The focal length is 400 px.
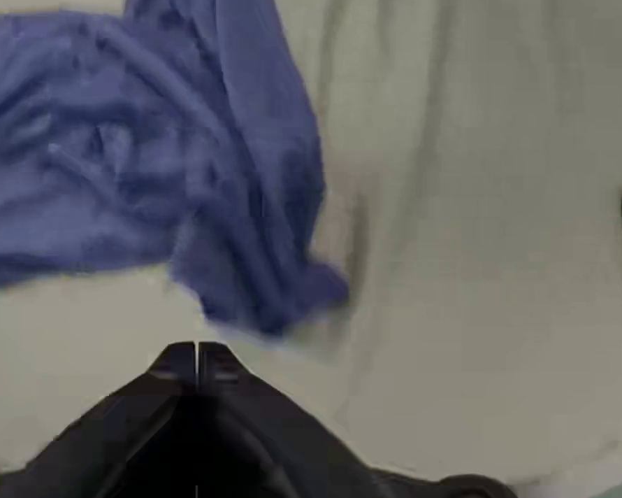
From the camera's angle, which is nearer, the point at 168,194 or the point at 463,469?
the point at 463,469

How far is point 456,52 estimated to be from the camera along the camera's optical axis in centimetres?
27.5

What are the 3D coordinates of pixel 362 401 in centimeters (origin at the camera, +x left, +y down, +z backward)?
(-3.0, 8.0, -20.5)

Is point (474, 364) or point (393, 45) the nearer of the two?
point (474, 364)

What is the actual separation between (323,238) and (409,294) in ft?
0.197

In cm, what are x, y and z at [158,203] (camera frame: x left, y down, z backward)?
(9.7, -2.8, -24.1)

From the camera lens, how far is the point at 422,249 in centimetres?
23.0

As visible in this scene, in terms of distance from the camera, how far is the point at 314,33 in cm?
28.8

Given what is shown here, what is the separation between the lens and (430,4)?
29.3 centimetres

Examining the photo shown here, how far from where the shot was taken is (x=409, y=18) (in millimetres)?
288

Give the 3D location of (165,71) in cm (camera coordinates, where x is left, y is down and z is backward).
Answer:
(10.4, -13.1, -25.8)

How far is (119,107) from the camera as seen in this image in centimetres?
25.9

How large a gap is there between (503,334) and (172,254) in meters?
0.202

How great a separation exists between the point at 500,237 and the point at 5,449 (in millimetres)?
347

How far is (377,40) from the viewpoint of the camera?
0.282m

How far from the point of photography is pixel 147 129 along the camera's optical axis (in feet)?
0.851

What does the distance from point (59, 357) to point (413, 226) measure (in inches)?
9.30

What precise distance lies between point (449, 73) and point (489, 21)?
80mm

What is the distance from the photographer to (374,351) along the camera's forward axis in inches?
8.42

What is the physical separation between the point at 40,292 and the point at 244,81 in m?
0.210
